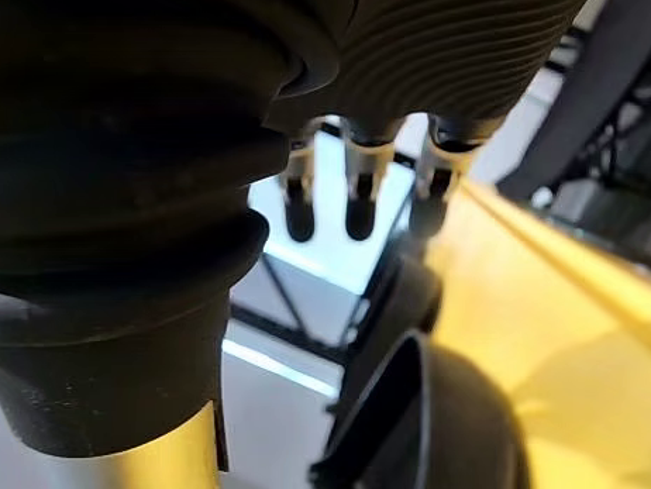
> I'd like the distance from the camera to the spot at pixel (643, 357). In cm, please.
roughly 15.4 cm
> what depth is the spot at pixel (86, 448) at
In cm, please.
roughly 6.6 cm
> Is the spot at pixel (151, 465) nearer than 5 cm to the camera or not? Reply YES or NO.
NO
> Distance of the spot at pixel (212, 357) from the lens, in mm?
roughly 73 mm
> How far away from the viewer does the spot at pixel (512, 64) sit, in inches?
roughly 3.2 in
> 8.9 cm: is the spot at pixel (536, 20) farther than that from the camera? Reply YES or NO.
NO
